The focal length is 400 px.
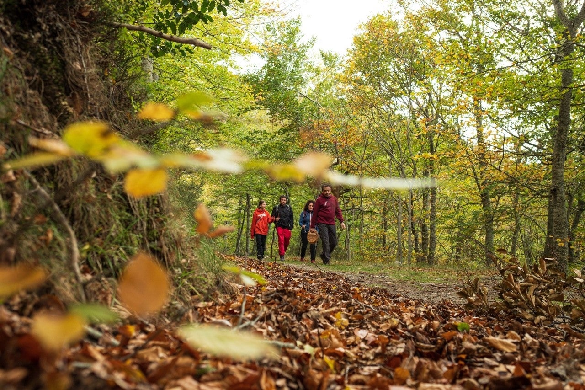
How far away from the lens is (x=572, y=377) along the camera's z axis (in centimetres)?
169

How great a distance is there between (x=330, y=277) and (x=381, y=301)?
2007mm

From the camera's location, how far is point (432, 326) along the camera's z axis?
272 cm

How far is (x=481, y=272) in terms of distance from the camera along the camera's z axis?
1064 centimetres

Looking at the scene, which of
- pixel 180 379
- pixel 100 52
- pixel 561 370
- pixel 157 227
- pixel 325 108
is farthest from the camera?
pixel 325 108

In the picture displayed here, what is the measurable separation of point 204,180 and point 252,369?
13.3 metres

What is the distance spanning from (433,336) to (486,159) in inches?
381

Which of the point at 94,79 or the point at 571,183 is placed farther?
the point at 571,183

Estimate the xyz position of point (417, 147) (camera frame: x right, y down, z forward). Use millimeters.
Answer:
(6389, -2406, 20297)

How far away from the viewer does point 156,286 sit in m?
0.89

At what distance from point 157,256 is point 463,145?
985 cm

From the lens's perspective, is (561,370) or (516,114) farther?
(516,114)

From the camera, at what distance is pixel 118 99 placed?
3.72 metres

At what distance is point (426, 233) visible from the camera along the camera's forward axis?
1998 cm

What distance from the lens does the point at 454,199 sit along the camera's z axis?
72.3 feet

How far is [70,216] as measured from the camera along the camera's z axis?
2.16 meters

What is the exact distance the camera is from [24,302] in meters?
1.45

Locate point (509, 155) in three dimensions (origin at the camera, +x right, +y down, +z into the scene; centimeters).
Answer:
(576, -106, 1055)

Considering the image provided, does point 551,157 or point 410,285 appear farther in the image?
point 551,157

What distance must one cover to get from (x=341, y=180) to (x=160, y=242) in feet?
6.82

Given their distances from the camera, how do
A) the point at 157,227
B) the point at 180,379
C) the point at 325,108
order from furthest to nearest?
the point at 325,108 → the point at 157,227 → the point at 180,379

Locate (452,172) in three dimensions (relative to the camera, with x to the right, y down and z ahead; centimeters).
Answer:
(491, -69, 1222)

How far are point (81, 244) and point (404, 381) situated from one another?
69.2 inches
